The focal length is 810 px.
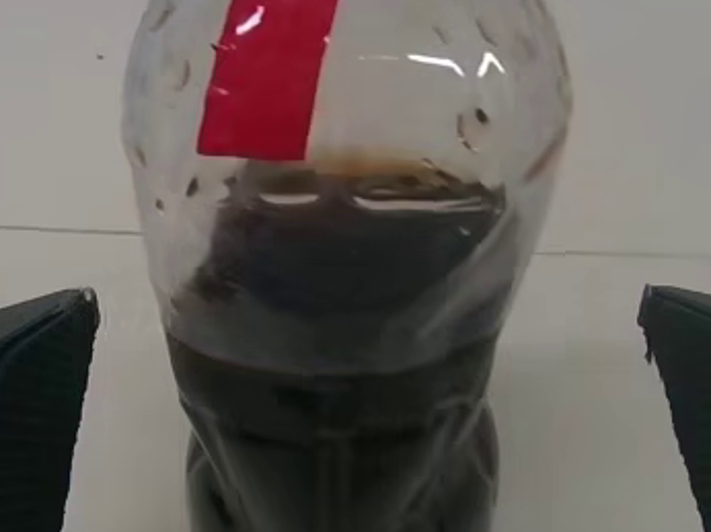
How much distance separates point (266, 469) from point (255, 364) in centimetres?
2.2

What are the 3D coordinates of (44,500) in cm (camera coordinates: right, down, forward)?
(-3.2, 2.4, 8.2)

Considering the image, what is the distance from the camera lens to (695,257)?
0.800 feet

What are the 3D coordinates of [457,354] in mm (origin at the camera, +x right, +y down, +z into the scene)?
(14, 12, 111)

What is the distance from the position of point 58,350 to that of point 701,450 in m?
0.072

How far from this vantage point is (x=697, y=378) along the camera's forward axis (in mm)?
93

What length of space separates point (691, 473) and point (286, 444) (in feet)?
0.172

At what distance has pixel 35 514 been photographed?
0.258 ft

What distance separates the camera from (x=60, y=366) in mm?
89

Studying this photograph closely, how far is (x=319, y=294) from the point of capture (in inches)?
4.04

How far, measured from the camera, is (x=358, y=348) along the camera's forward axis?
105 mm

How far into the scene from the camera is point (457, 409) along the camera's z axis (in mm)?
120

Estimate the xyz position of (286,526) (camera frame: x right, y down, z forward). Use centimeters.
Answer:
(-1.1, 4.1, 12.8)

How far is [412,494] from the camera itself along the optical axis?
0.129m

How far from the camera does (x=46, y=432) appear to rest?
83mm
